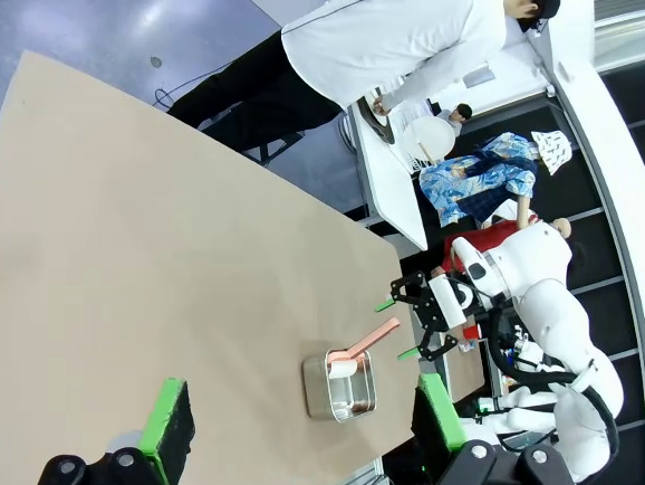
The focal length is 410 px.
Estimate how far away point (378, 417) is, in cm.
88.7
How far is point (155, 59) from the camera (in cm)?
174.7
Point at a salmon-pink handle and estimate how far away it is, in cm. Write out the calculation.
Pixel: (393, 323)
Endpoints: (347, 356), (397, 320)
Apparent span = √((397 - 347)² + (356 - 320)²) = 62 px
True span ≈ 10.7 cm
Depth = focal length × true span / apparent span = 410 × 10.7 / 62 = 70.8 cm
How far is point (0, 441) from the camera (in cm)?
26.4
